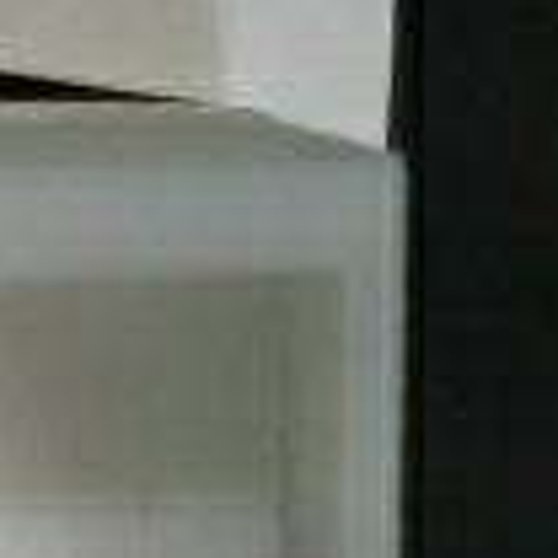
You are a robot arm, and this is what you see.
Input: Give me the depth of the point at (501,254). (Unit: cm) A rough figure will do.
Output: About 18 centimeters.
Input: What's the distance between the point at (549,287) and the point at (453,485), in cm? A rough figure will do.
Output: Roughly 3 centimeters.
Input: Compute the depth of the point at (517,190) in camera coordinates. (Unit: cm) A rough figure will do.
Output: Roughly 18 centimeters from the viewpoint.
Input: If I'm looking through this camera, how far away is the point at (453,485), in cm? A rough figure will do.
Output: Approximately 19 centimeters.
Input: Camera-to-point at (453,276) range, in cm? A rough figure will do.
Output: The depth is 18 centimeters.
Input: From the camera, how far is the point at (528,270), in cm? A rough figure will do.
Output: Depth: 19 centimeters.
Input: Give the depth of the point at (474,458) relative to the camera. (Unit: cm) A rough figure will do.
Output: The point at (474,458) sits about 19 centimeters away.
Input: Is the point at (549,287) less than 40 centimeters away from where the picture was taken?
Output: Yes
